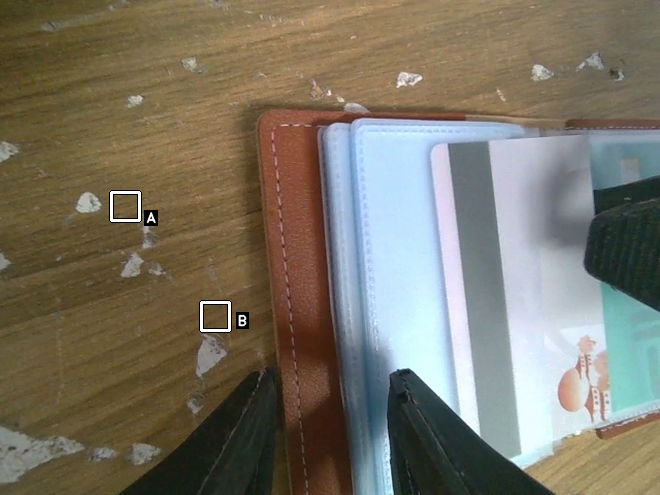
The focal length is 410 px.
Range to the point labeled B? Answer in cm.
9.4

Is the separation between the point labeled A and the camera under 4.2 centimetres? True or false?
False.

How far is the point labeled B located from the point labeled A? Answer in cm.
3.1

